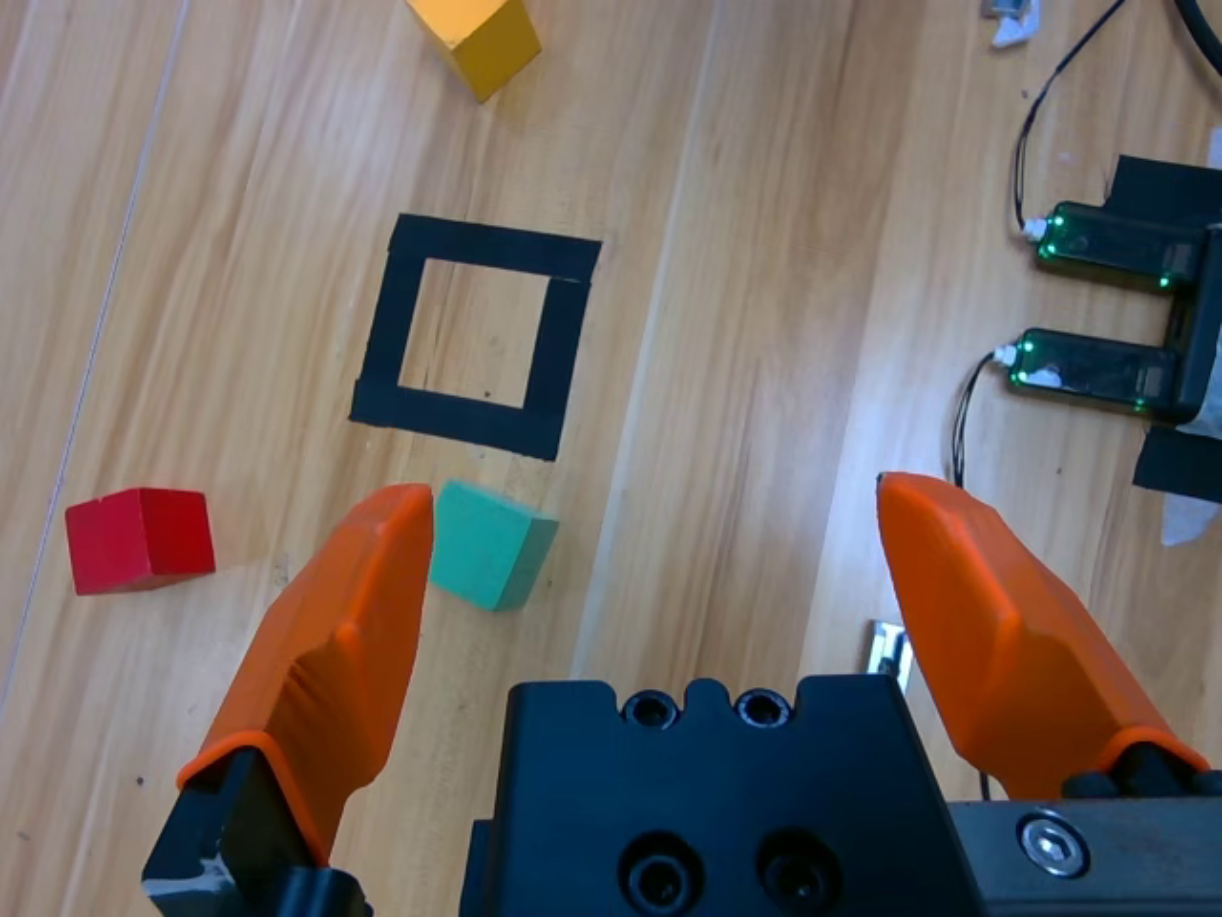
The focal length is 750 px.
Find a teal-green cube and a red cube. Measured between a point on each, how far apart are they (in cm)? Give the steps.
Teal-green cube: at (489, 543), depth ≈ 29.1 cm
Red cube: at (142, 535), depth ≈ 32.3 cm
Gap in the image plane ≈ 15.6 cm
Depth gap = 32.3 - 29.1 = 3.2 cm
Straight-line distance = sqrt(gap in the image plane^2 + depth gap^2) = sqrt(15.6^2 + 3.2^2) = 15.9 cm
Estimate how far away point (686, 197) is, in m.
0.33
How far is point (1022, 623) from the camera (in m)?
0.09
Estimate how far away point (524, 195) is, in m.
0.35
